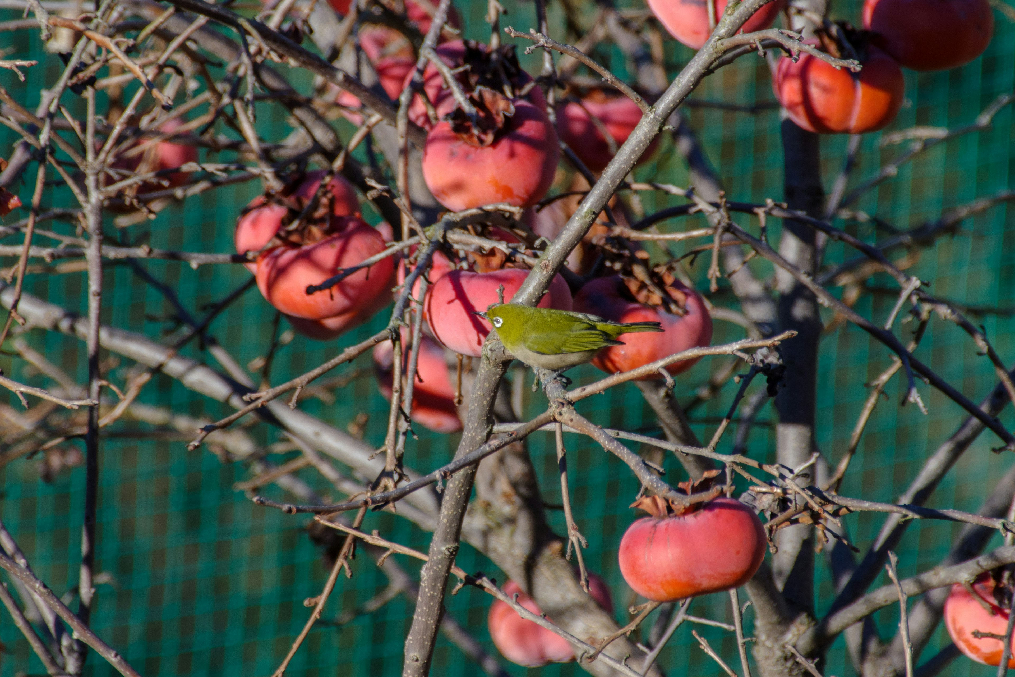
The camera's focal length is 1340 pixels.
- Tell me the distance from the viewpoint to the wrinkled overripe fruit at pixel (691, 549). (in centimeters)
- Approximately 72.4 cm
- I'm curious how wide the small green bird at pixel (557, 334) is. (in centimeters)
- Approximately 3.4 cm
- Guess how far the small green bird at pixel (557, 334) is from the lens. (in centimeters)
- Approximately 78.6 cm
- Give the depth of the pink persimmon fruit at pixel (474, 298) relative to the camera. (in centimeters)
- Approximately 75.9 cm
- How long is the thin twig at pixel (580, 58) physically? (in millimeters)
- Approximately 77 mm
